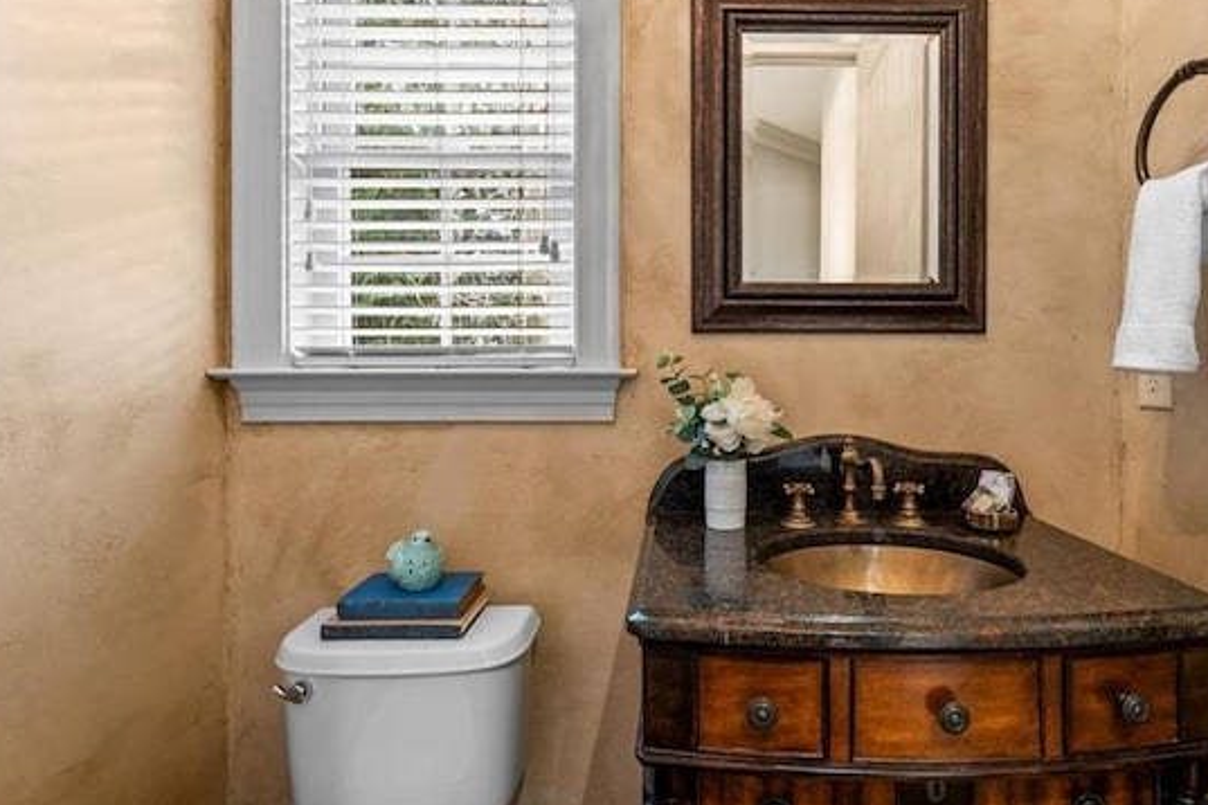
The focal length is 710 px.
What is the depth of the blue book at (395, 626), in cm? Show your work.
Opposite edges: (320, 636), (487, 607)
True size ≈ 29.4 cm
Apparent size = sqrt((487 - 320)^2 + (636 - 607)^2) = 169 px
Depth = focal length * true size / apparent size = 710 * 29.4 / 169 = 123.5 cm
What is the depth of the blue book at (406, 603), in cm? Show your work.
Opposite edges: (340, 597), (477, 594)
True size ≈ 24.1 cm
Apparent size = sqrt((477 - 340)^2 + (597 - 594)^2) = 137 px
Depth = focal length * true size / apparent size = 710 * 24.1 / 137 = 124.9 cm
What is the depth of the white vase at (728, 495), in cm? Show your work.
Opposite edges: (725, 459), (725, 532)
True size ≈ 13.1 cm
Apparent size = 532 - 459 = 73 px
Depth = focal length * true size / apparent size = 710 * 13.1 / 73 = 127.4 cm
